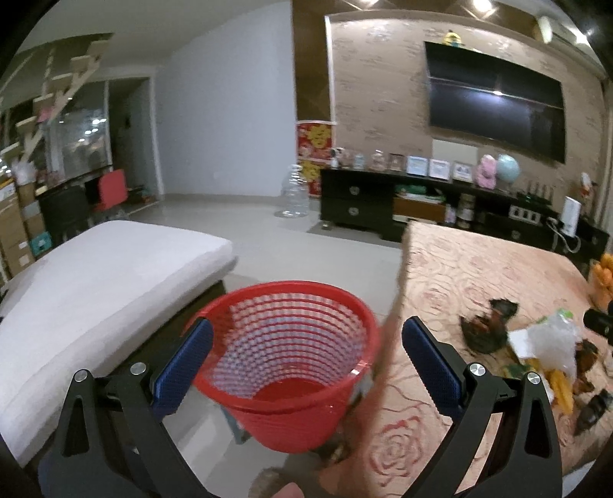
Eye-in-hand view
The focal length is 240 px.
camera depth of the dark TV console at pixel (370,200) (m) ... 1.5
the surface at (106,226) distance to camera (m) ... 0.7
range to the surface at (162,172) (m) ... 3.0
farther item, the surface at (378,60) vs the surface at (127,112) ... surface at (127,112)
depth of the surface at (318,124) (m) ... 1.8
